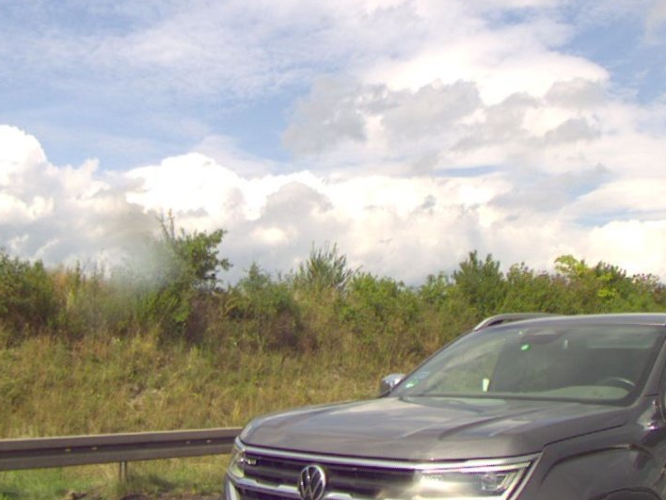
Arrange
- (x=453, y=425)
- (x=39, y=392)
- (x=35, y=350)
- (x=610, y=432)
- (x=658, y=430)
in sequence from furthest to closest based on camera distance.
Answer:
(x=35, y=350) > (x=39, y=392) > (x=658, y=430) > (x=610, y=432) > (x=453, y=425)

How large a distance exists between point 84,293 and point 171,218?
3.86m

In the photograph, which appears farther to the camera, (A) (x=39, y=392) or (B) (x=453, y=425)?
(A) (x=39, y=392)

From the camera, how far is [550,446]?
3.63 m

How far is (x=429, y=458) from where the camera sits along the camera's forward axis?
355cm

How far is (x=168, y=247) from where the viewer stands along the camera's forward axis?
20.9 meters

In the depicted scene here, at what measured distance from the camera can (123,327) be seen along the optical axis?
19.9 meters

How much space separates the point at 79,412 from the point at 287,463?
12.8 meters

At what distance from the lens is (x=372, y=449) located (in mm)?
3830

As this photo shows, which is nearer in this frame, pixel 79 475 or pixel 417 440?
pixel 417 440

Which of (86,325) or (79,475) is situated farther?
(86,325)

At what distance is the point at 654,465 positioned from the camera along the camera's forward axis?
159 inches

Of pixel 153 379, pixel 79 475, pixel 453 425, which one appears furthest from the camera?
pixel 153 379

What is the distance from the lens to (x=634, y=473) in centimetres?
387

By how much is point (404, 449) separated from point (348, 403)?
37.3 inches

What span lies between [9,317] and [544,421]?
629 inches

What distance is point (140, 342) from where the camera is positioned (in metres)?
19.5

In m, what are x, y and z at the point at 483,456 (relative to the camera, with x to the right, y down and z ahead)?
(0.56, 0.74, 3.49)

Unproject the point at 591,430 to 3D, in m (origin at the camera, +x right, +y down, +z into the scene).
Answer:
(1.02, 0.70, 3.78)

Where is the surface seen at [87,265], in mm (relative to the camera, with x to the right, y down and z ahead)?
(-5589, 328, 20894)

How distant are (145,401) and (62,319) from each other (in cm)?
255

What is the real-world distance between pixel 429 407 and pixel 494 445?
64 cm

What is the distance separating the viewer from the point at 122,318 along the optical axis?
19945 millimetres
